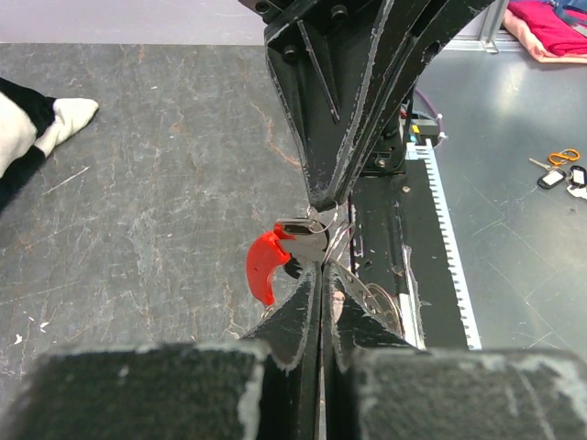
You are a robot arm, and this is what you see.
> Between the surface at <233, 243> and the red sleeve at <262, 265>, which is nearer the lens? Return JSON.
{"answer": "red sleeve at <262, 265>"}
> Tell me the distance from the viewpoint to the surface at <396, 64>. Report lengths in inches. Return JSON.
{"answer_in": 6.2}
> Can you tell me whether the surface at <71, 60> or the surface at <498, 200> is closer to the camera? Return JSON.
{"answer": "surface at <498, 200>"}
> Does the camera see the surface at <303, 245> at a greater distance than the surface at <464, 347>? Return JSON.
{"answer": false}
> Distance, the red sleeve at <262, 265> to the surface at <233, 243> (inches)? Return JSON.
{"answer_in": 12.3}
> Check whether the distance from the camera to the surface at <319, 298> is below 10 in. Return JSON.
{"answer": true}
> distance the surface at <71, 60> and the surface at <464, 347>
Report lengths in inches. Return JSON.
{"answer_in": 32.5}
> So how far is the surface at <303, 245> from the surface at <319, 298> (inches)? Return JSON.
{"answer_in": 2.6}
